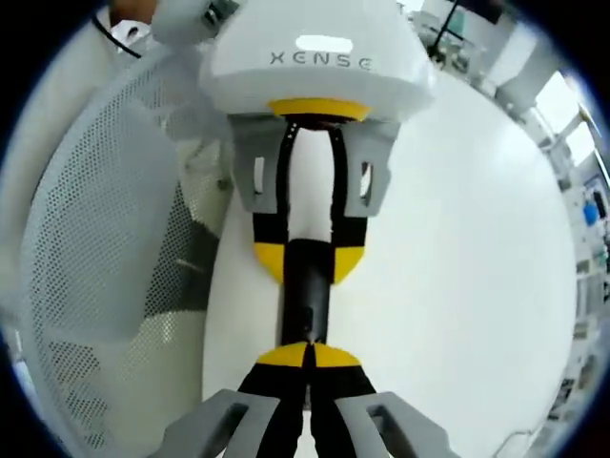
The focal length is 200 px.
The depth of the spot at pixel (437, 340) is 16.4cm.
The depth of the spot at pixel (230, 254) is 17.8cm.
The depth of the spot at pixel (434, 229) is 19.4cm.
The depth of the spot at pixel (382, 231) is 19.0cm.
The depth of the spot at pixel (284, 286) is 16.9cm.
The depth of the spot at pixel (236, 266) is 17.5cm.
